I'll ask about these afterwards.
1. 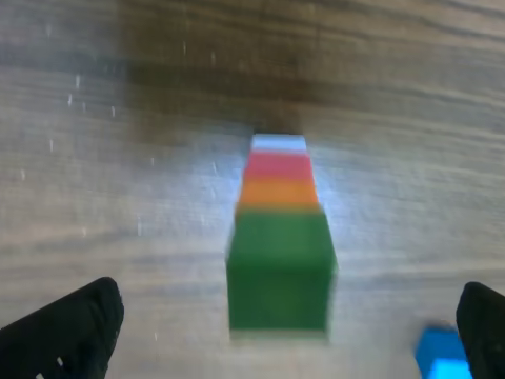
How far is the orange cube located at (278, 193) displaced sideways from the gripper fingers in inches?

0.2 in to the left.

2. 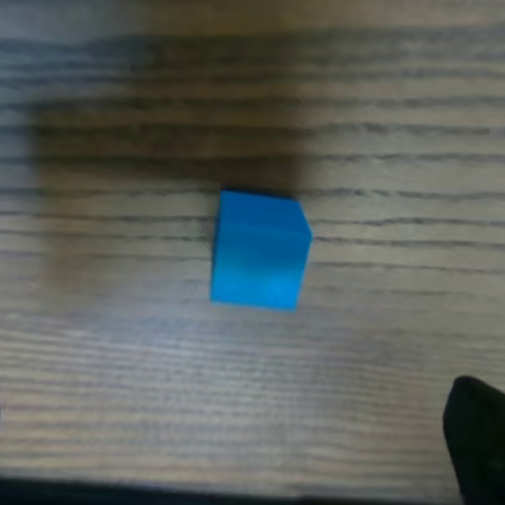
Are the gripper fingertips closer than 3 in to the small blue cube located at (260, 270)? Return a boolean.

True

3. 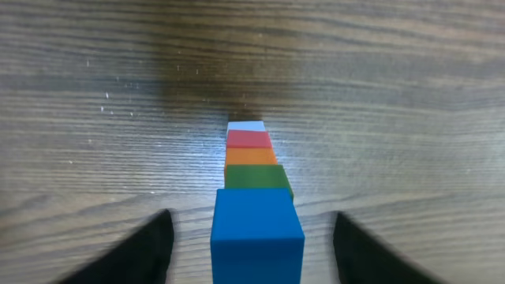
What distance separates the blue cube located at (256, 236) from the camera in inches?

That's 3.0 in.

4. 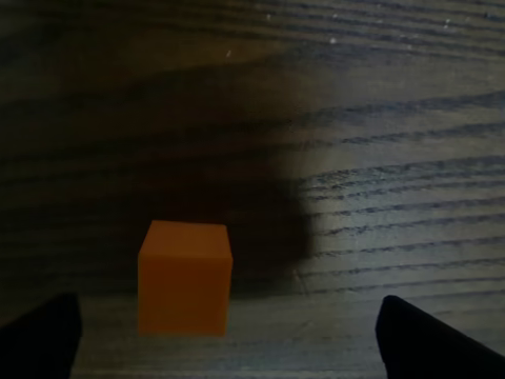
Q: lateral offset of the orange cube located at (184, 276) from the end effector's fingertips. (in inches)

It comes to 0.4 in to the left.

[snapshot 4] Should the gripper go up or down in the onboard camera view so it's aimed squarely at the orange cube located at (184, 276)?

Up in the wrist-cam view.

